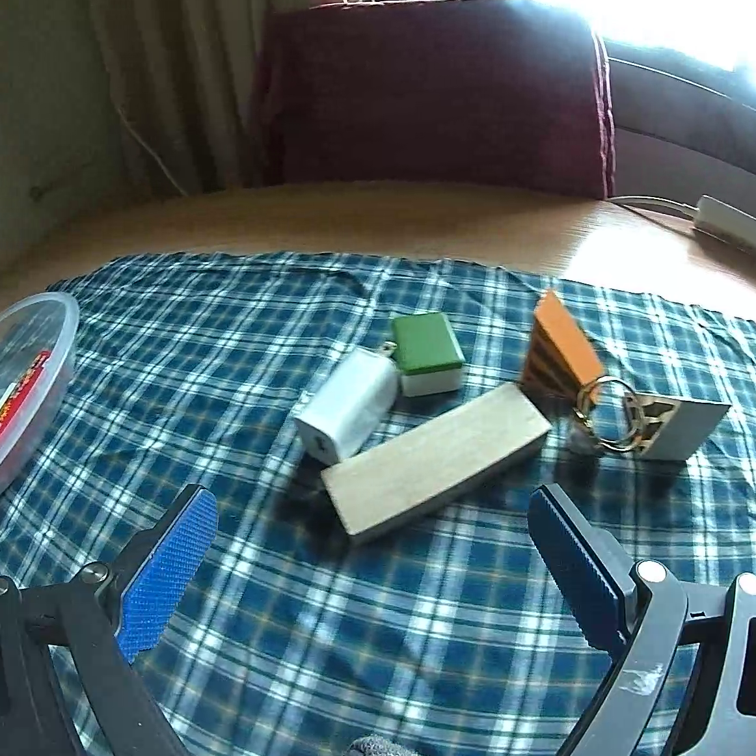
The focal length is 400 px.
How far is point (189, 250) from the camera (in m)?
0.333
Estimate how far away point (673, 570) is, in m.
0.113
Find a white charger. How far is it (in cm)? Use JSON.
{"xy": [349, 405], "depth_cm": 15.3}
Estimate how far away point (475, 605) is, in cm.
12.1
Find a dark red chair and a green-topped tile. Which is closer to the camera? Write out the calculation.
Dark red chair: at (431, 91), depth: about 36.8 cm
Green-topped tile: at (429, 352), depth: about 18.5 cm
Compare the depths: 18.5 < 36.8
Closer: green-topped tile
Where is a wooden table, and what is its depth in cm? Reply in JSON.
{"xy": [307, 216], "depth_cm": 35.3}
